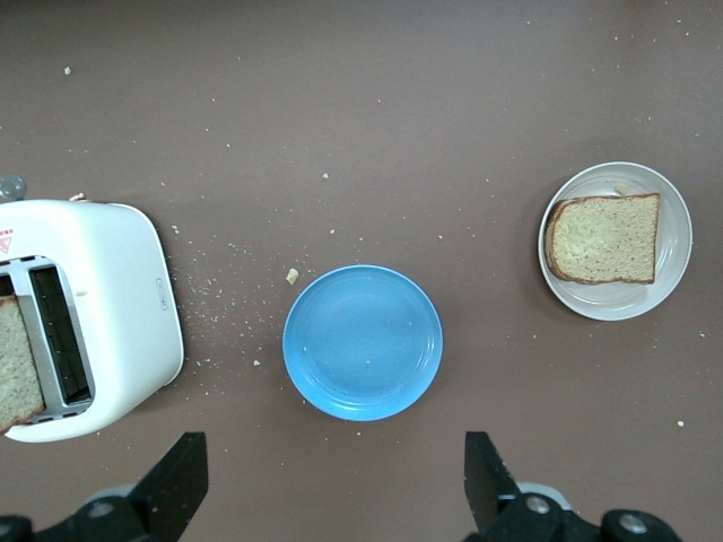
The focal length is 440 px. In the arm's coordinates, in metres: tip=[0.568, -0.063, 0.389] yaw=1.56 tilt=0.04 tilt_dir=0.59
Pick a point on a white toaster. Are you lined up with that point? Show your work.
White toaster: at (84, 264)
Where the gripper would land: (349, 287)
Error right in the image ~ -0.234 m
Error up in the image ~ 0.050 m
Image right, in the arm's axes = (cos(yaw), sin(yaw)) = (cos(1.56), sin(1.56)) = (0.011, 1.000)
Image up, in the arm's axes = (-sin(yaw), cos(yaw)) = (-1.000, 0.011)
Move = error right * image right + error up * image up = -0.234 * (0.011, 1.000) + 0.050 * (-1.000, 0.011) = (-0.053, -0.233) m
New position = tip + move = (0.568, -0.063) + (-0.053, -0.233) = (0.515, -0.296) m
Length of the move = sqrt((-0.053)**2 + (-0.233)**2) = 0.239 m
Lined up (within 0.02 m)? 0.239 >= 0.02, so no
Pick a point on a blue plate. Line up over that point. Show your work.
Blue plate: at (363, 332)
Where the gripper would land: (349, 287)
Error right in the image ~ 0.016 m
Error up in the image ~ -0.058 m
Image right, in the arm's axes = (cos(yaw), sin(yaw)) = (cos(1.56), sin(1.56)) = (0.011, 1.000)
Image up, in the arm's axes = (-sin(yaw), cos(yaw)) = (-1.000, 0.011)
Move = error right * image right + error up * image up = 0.016 * (0.011, 1.000) + (-0.058) * (-1.000, 0.011) = (0.058, 0.015) m
New position = tip + move = (0.568, -0.063) + (0.058, 0.015) = (0.626, -0.048) m
Length of the move = sqrt(0.058**2 + 0.015**2) = 0.060 m
Lined up before the move (within 0.02 m)? 0.060 >= 0.02, so no
